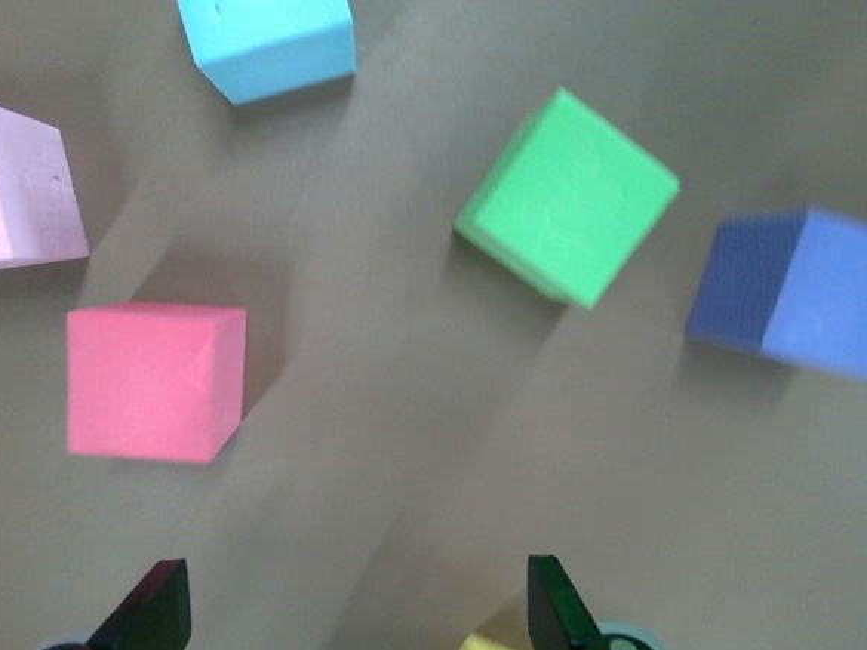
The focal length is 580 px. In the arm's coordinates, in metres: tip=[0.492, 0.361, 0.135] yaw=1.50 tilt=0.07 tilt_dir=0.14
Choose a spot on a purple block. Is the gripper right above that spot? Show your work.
Purple block: pixel (786, 289)
Going straight down, the gripper lands at: (368, 423)
Offset right in the picture ≈ 0.177 m
Offset up in the picture ≈ 0.072 m
Picture right, in the arm's axes = (cos(yaw), sin(yaw)) = (cos(1.50), sin(1.50)) = (0.071, 0.997)
Picture up, in the arm's axes = (-sin(yaw), cos(yaw)) = (-0.997, 0.071)
Move = offset right × picture right + offset up × picture up = 0.177 × (0.071, 0.997) + 0.072 × (-0.997, 0.071) = (-0.059, 0.182) m
Goal = tip + move = (0.492, 0.361) + (-0.059, 0.182) = (0.433, 0.543) m
Length of the move = √((-0.059)² + 0.182²) = 0.191 m
Lined up (within 0.02 m)? 0.191 ≥ 0.02, so no
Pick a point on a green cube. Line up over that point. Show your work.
Green cube: pixel (569, 197)
Going straight down, the gripper lands at: (368, 423)
Offset right in the picture ≈ 0.082 m
Offset up in the picture ≈ 0.109 m
Picture right, in the arm's axes = (cos(yaw), sin(yaw)) = (cos(1.50), sin(1.50)) = (0.071, 0.997)
Picture up, in the arm's axes = (-sin(yaw), cos(yaw)) = (-0.997, 0.071)
Move = offset right × picture right + offset up × picture up = 0.082 × (0.071, 0.997) + 0.109 × (-0.997, 0.071) = (-0.103, 0.089) m
Goal = tip + move = (0.492, 0.361) + (-0.103, 0.089) = (0.389, 0.450) m
Length of the move = √((-0.103)² + 0.089²) = 0.136 m
Lined up to begin with (within 0.02 m)? 0.136 ≥ 0.02, so no
